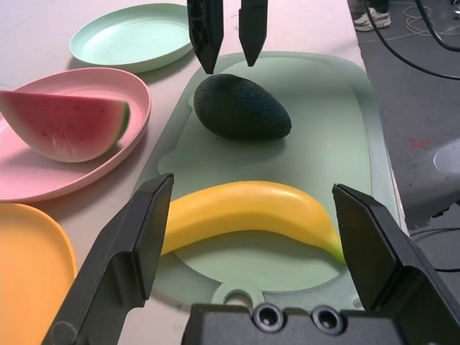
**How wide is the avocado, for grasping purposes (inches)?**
2.2

